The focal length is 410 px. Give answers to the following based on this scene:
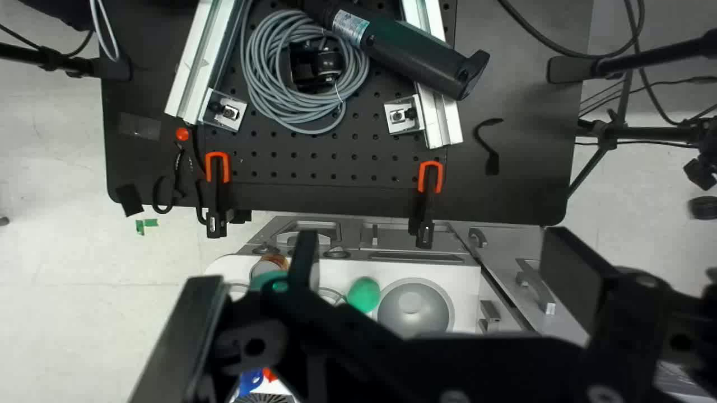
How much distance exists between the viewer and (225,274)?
0.838 meters

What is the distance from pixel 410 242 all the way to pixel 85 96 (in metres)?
1.087

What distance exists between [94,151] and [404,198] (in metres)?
1.174

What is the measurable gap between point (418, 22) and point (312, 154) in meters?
0.203

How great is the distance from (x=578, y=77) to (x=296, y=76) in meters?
0.340

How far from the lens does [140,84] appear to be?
1.757ft

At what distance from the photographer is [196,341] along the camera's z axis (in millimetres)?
93

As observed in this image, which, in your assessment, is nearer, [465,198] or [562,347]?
[562,347]

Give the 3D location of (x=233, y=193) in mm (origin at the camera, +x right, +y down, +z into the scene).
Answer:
(-170, -13, 547)

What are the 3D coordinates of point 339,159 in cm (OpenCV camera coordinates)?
(-2.7, -5.6, 52.7)

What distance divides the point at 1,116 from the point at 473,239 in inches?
57.28

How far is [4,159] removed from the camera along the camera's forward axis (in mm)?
1300

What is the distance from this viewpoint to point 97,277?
1.369m

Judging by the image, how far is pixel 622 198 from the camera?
3.897ft

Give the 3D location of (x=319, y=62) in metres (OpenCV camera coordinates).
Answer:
(-0.050, -0.170, 0.496)

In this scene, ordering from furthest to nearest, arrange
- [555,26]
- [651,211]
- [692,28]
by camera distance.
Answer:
[651,211] → [692,28] → [555,26]

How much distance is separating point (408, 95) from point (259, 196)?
0.233 metres

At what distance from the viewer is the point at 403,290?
828 millimetres

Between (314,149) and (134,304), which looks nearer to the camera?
(314,149)

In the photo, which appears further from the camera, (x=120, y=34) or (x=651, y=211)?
(x=651, y=211)

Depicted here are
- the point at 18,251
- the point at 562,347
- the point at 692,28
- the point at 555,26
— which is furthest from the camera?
the point at 18,251

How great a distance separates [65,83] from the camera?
1.252 meters

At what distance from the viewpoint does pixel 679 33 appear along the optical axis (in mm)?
1080
